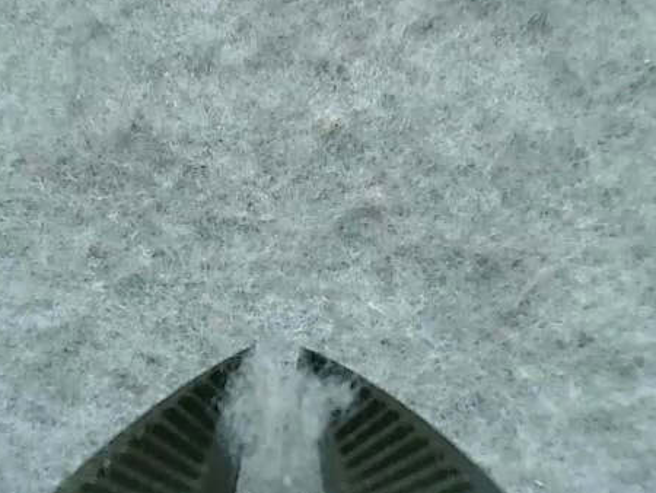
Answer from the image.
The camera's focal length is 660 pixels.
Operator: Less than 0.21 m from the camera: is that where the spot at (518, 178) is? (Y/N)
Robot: Y
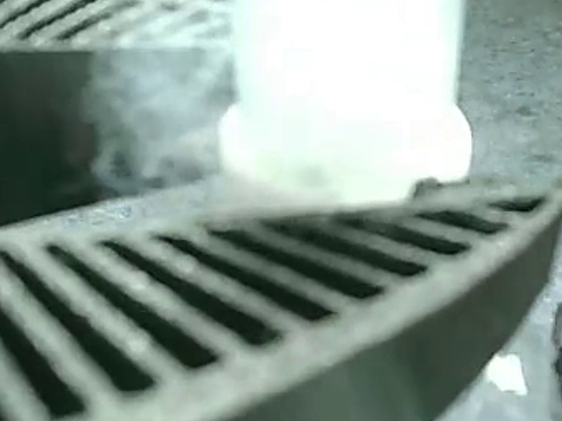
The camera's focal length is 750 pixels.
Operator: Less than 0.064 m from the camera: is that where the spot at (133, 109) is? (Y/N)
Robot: N
